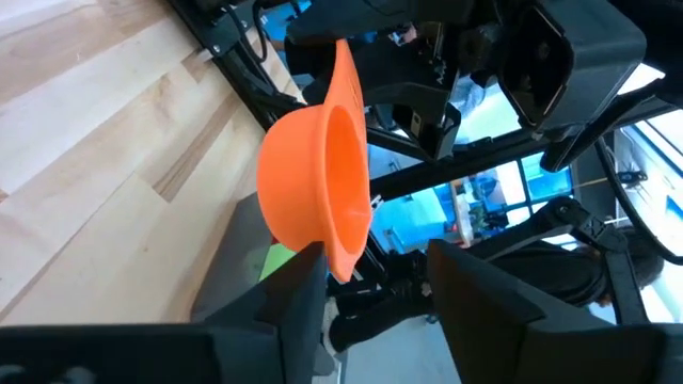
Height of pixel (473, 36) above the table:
290 millimetres
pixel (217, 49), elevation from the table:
25 millimetres
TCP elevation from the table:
237 millimetres
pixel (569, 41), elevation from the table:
323 millimetres
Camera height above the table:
276 millimetres
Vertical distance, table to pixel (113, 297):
0 millimetres
